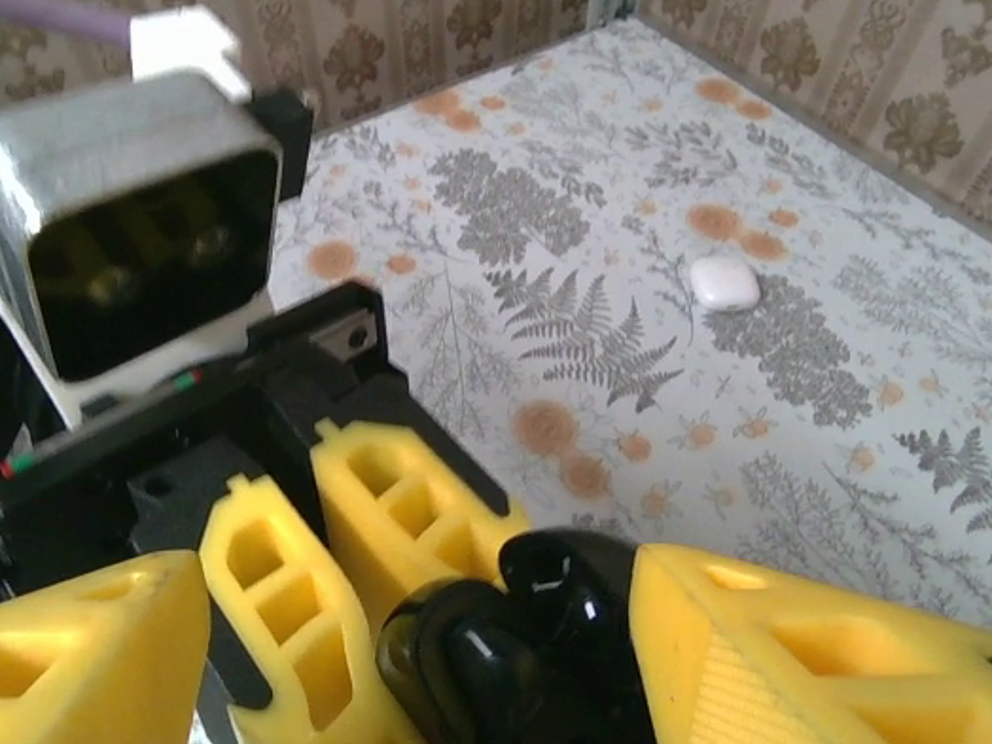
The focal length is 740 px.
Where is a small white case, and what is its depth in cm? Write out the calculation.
Location: (726, 281)
Endpoints: (690, 283), (758, 283)
Size in the image = 758 - 690 = 68 px
Real size ~ 4.7 cm
Depth = focal length * real size / size in the image = 740 * 4.7 / 68 = 51.1 cm
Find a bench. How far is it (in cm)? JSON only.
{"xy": [858, 415], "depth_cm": 47.0}
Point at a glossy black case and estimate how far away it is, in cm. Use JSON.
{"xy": [531, 652], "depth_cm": 10.5}
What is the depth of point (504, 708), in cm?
10.1
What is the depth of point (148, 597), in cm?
7.7
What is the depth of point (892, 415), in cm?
46.9
